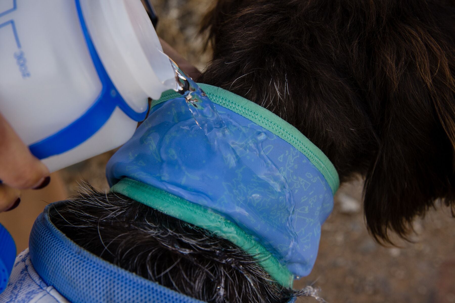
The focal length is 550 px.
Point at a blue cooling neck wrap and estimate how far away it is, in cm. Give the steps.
Pixel: (232, 178)
Edges: (135, 133), (323, 220)
Span in the image = √((323 - 135)² + (220 - 133)²) = 207 px
Physical span ≈ 13.0 cm
Distance from the camera = focal length · physical span / span in the image = 550 · 13.0 / 207 = 34.5 cm
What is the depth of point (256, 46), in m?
0.37
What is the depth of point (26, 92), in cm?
29.0
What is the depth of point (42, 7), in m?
0.29
